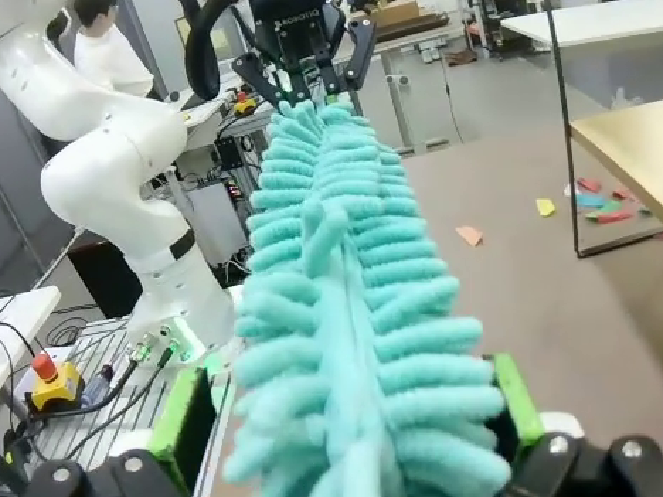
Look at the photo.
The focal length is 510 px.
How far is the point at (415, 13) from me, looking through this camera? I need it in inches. That's 86.8 in.
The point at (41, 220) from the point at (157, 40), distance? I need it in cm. About 213.9 cm, straight-line.
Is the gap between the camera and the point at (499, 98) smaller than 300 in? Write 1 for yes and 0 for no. 1
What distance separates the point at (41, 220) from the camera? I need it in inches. Somewhere near 152.0 in.
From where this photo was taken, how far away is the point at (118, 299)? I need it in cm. The camera is 222.4 cm from the point at (118, 299).
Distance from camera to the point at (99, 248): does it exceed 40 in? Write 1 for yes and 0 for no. 1
